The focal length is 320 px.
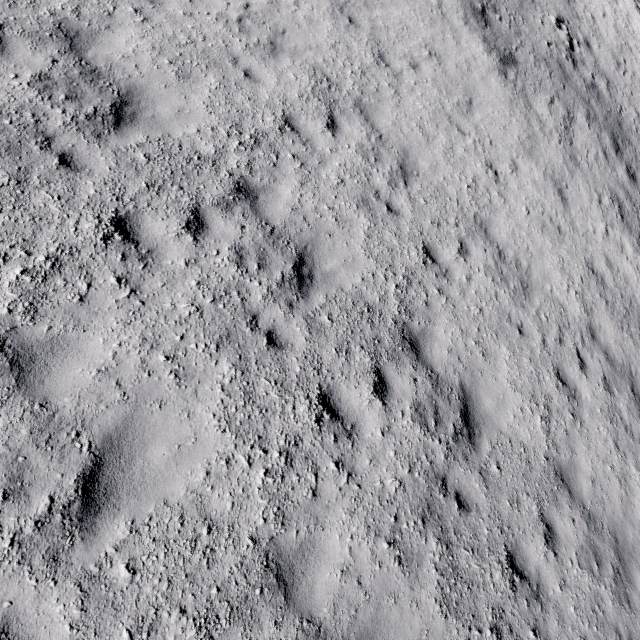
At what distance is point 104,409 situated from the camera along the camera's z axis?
393 cm

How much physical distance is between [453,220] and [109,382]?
7.66m

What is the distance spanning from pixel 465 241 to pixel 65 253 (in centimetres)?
776

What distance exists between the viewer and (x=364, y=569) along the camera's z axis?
438cm

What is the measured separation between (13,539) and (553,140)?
1561 centimetres

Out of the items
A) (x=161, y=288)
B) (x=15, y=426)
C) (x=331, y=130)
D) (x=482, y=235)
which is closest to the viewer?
(x=15, y=426)

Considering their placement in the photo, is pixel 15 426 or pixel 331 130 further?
pixel 331 130

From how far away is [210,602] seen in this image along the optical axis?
12.0 feet

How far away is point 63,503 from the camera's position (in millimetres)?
3500

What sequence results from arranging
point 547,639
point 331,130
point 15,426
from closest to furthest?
1. point 15,426
2. point 547,639
3. point 331,130

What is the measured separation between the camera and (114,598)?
3387 millimetres

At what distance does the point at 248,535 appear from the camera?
4023mm

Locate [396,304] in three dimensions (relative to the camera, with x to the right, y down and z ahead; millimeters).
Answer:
(1502, -304, 6281)

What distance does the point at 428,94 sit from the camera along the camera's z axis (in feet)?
29.2

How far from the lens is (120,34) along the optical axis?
19.7ft

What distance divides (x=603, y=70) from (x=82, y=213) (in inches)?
829

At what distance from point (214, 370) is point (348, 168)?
516 centimetres

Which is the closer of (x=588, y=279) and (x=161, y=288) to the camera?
(x=161, y=288)

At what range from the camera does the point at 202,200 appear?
216 inches

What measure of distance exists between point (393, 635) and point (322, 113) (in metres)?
9.38

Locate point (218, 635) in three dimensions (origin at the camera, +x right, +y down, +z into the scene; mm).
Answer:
(-1137, 3534, 3584)

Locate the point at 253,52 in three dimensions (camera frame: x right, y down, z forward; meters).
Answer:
(-1.47, -5.91, 7.07)

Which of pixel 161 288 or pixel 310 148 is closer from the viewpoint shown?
pixel 161 288
